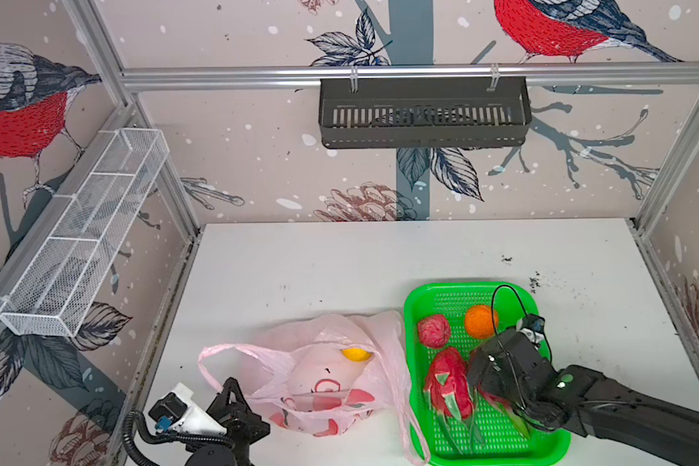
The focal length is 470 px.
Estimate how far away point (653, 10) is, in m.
0.899
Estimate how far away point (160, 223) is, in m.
1.162
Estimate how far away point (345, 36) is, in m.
0.939
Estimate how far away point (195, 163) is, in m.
1.144
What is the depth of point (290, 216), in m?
1.271
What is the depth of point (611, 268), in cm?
116.6
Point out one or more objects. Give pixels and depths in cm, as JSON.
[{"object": "white wire mesh shelf", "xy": [79, 237], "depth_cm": 79.5}, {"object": "black hanging wire basket", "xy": [380, 113], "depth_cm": 110.3}]
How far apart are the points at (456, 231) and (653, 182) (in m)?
0.509
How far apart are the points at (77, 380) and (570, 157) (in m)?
1.143
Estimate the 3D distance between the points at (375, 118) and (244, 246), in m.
0.470
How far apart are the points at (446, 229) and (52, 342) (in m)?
0.886
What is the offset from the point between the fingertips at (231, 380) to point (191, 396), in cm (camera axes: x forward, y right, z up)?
-10.3, -1.8, 0.3
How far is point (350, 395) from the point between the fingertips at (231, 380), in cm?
22.2
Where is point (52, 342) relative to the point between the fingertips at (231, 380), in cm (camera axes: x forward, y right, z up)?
6.5, -32.1, 4.7
